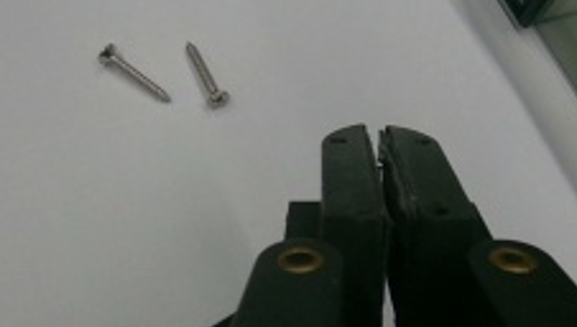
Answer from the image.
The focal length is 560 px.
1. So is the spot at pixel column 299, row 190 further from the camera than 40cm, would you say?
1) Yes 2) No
2
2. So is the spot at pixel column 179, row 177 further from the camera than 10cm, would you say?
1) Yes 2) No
1
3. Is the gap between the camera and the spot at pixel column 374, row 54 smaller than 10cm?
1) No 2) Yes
1
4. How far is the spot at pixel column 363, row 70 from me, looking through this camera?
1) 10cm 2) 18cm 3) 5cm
2
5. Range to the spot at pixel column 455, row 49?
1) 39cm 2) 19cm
2
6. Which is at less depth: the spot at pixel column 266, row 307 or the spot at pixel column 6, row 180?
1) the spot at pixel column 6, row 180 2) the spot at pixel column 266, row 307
2
